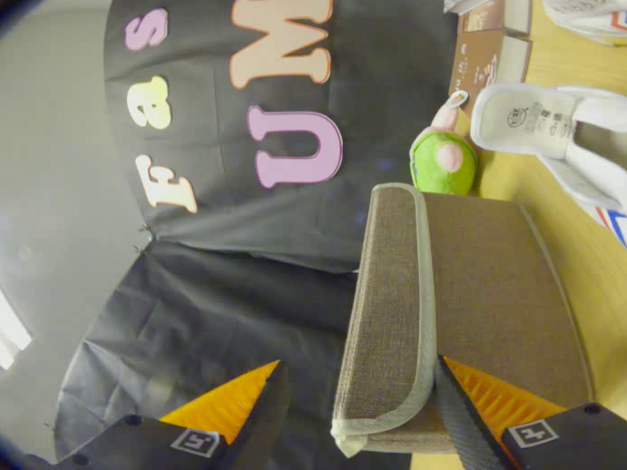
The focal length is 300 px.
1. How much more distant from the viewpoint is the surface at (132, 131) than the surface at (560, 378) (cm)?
~91 cm.
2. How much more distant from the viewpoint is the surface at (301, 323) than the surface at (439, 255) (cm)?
~77 cm.
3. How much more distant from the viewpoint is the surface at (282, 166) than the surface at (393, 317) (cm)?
~83 cm.
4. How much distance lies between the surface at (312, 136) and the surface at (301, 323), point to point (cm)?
~70 cm.
